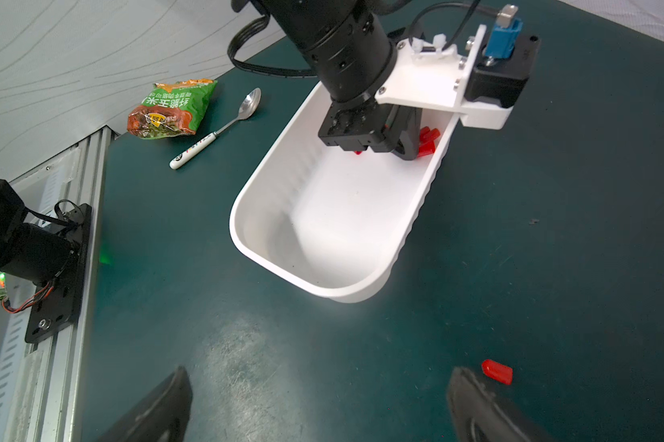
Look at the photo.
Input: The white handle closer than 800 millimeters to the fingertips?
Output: yep
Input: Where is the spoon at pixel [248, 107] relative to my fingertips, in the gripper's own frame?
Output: 114 millimeters left / 65 millimeters up / 430 millimeters forward
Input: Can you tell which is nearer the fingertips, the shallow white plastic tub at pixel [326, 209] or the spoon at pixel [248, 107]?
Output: the shallow white plastic tub
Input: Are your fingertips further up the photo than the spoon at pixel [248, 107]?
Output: nope
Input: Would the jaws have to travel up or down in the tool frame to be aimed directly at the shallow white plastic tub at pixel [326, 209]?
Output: down
